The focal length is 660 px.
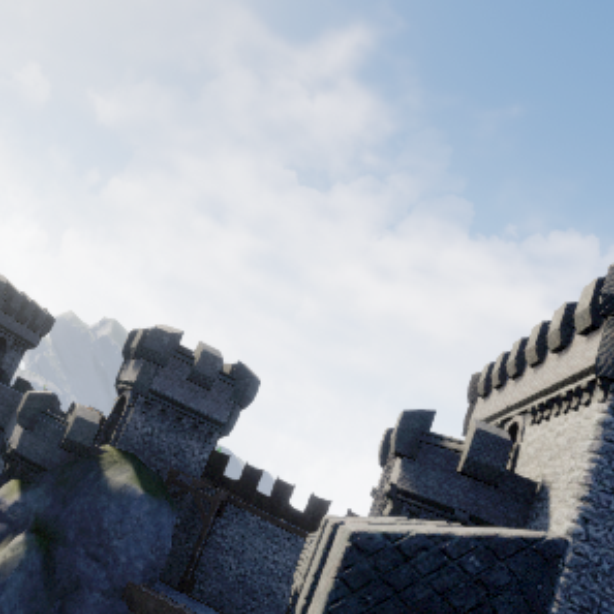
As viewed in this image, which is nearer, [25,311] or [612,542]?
[612,542]

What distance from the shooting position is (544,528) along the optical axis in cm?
2497

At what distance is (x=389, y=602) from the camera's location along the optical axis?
450 centimetres

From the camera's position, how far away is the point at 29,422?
109 ft

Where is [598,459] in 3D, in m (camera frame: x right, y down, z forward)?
(8.71, 4.70, 23.47)

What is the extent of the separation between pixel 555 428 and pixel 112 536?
19.1 meters

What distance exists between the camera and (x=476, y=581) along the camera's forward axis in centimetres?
455

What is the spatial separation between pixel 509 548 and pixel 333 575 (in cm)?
111

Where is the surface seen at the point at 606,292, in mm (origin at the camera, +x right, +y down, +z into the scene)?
(9555, -585, 24683)

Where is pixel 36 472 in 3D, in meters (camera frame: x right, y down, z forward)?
(-14.10, 8.57, 32.52)

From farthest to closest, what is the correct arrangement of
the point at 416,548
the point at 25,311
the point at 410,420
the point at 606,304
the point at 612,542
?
the point at 25,311 → the point at 410,420 → the point at 606,304 → the point at 612,542 → the point at 416,548

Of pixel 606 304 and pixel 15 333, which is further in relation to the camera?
pixel 15 333

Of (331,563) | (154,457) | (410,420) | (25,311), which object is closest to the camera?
(331,563)

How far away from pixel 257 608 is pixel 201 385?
11.8m

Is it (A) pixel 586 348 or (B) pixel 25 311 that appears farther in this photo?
(B) pixel 25 311

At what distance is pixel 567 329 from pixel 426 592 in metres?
26.1

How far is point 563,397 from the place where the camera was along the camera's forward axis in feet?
89.9

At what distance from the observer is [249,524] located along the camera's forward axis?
36.6 m

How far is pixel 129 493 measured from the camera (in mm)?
31151

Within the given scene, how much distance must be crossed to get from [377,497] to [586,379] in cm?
1255

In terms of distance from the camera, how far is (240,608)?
116 ft

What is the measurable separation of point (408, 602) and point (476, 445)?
23.6 meters

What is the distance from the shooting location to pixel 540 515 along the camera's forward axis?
25.8m
